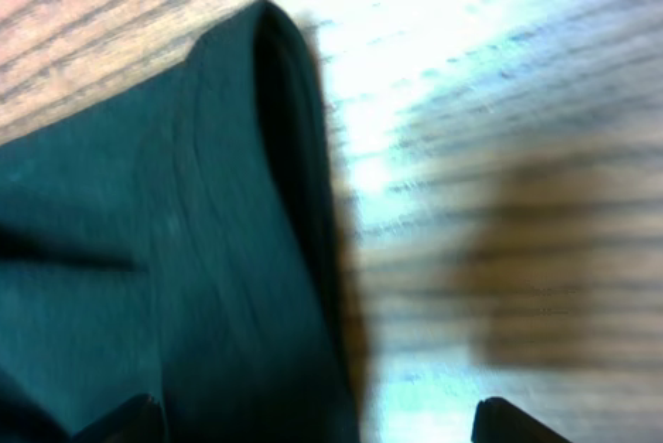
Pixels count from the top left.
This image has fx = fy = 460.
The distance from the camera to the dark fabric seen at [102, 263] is 13.1 cm.
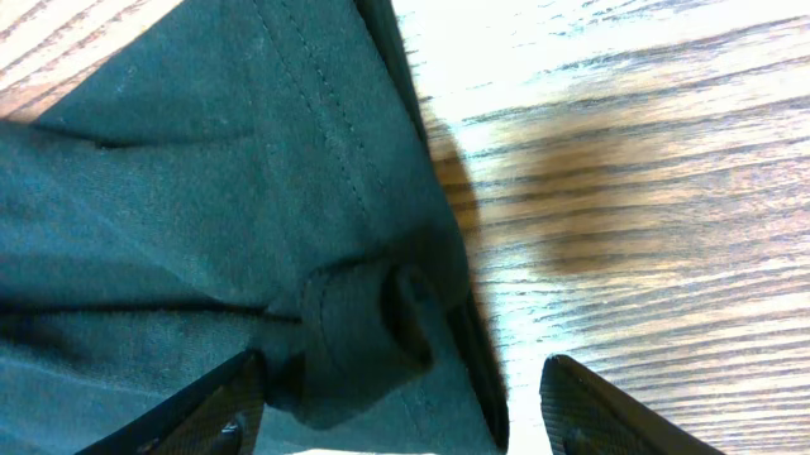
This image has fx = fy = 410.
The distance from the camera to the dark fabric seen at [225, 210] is 12.8 cm.
